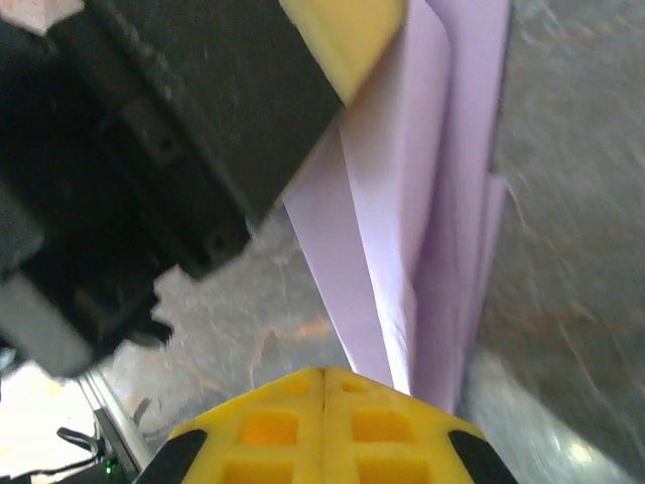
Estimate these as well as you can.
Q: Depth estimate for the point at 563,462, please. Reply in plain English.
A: The camera is separated from the point at 563,462 by 8.9 centimeters.
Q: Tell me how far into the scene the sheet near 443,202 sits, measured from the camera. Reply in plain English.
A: The range from the camera to the sheet near 443,202 is 10.5 centimeters.
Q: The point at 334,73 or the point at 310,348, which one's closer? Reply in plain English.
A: In the depth comparison of the point at 310,348 and the point at 334,73, the closer one is the point at 334,73.
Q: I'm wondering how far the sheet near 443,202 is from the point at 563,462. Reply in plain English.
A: The distance of the point at 563,462 from the sheet near 443,202 is about 6.7 centimeters.
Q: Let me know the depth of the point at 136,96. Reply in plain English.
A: The point at 136,96 lies at roughly 8.5 centimeters from the camera.
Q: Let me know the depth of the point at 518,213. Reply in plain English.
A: The distance from the camera to the point at 518,213 is 9.1 centimeters.
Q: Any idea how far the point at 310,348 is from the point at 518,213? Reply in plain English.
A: A straight line from the point at 310,348 to the point at 518,213 would be 9.4 centimeters long.
